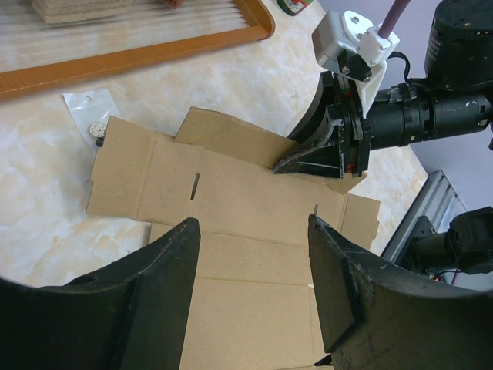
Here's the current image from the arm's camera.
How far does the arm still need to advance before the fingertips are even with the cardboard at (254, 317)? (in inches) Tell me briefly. The axial distance from the jaws to the cardboard at (254, 317) is 0.8 in.
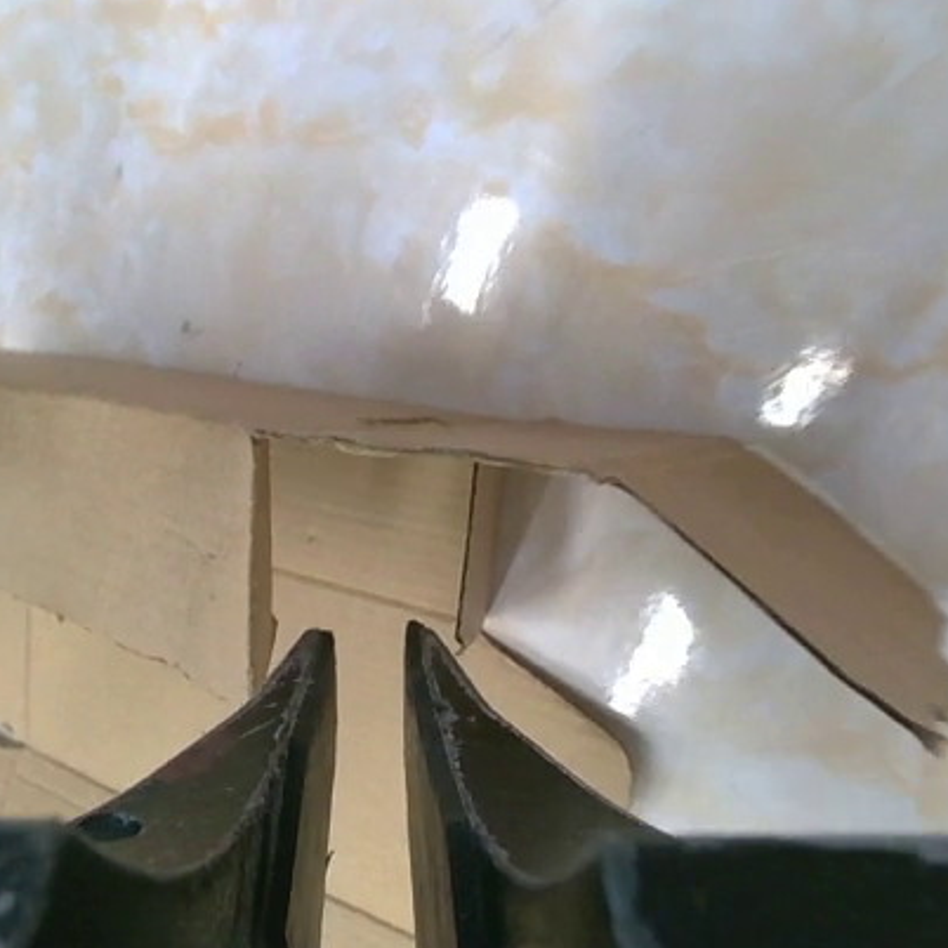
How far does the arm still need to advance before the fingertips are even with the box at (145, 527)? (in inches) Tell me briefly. The axial distance from the jaws to the box at (145, 527) is 1.0 in.
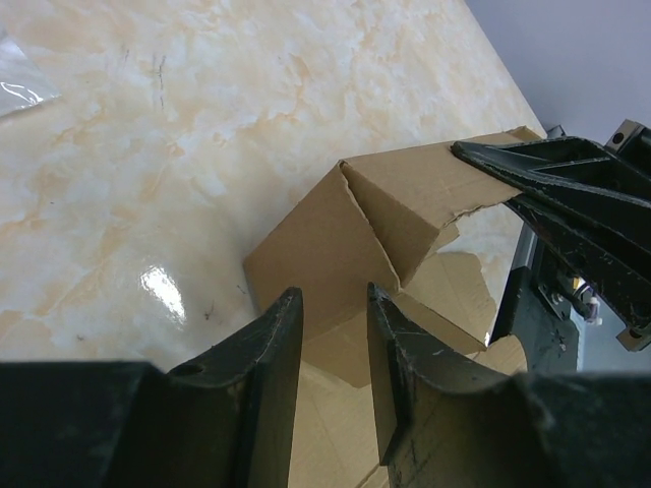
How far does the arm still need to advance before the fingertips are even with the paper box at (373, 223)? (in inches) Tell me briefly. The axial distance from the jaws to the paper box at (373, 223) is 0.8 in.
